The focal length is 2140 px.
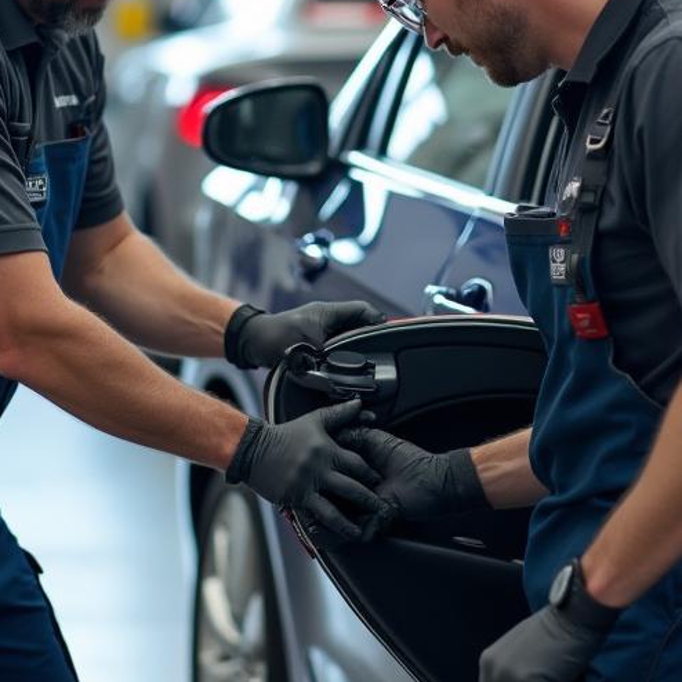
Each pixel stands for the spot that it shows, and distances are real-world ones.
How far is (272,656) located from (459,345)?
1042 millimetres

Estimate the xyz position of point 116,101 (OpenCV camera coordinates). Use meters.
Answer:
(-1.01, -1.07, 9.53)

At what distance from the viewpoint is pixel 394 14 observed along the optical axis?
228cm

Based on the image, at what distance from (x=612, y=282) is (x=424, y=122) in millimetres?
1521

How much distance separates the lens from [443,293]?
2728mm

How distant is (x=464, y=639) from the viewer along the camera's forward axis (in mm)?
2437

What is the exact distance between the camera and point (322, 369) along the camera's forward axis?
101 inches

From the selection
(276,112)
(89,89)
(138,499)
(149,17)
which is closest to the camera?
(89,89)

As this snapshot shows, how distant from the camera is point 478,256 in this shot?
8.92ft

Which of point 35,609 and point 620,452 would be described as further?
point 35,609

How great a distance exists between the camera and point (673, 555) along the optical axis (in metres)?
1.77

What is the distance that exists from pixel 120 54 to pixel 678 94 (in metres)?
12.9

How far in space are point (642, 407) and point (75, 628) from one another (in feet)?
11.0

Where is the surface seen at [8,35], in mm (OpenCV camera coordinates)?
(-397, -365, 2534)

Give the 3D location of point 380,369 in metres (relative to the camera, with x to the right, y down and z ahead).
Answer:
(0.05, 0.03, 2.55)

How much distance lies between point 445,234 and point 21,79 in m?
0.64

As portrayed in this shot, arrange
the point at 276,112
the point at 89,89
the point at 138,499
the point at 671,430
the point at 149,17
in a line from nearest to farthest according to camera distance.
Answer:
the point at 671,430
the point at 89,89
the point at 276,112
the point at 138,499
the point at 149,17

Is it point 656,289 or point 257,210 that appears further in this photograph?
point 257,210

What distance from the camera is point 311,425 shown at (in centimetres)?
241

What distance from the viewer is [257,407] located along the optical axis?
3357 millimetres

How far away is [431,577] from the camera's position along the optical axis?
2450mm

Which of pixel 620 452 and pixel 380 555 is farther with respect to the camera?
pixel 380 555

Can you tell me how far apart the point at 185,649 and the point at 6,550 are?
91.3 inches
